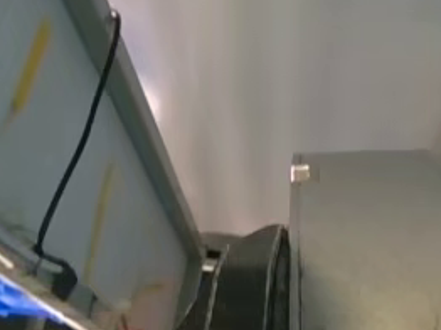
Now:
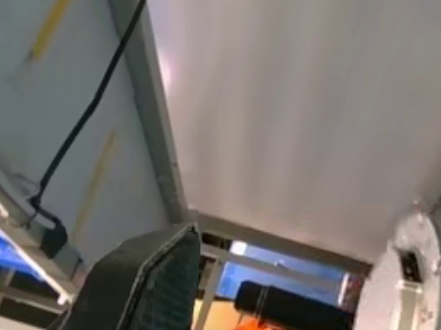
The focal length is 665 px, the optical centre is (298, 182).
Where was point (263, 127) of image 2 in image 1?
[256, 140]
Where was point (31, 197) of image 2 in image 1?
[33, 246]
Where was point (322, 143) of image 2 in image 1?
[316, 148]
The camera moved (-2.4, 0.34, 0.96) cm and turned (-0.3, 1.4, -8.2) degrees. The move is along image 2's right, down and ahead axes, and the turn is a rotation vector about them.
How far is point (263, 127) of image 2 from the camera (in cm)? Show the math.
In image 1: (256, 140)
Lens distortion: small
Without the rotation = (256, 140) rotated by (0.3, -1.4, 8.2) degrees = (246, 130)
Shift in x = 246 - 263 = -17 px
Pixels from centre = 246 - 298 = -52 px
Depth = (focal length * move right - pixels from centre * move ahead) / shift = (665 * (-2.4) - (-52) * 0.96) / (-17) = (-1596 - (-49.92)) / (-17) = -1546.08 / (-17) = 90.9 cm
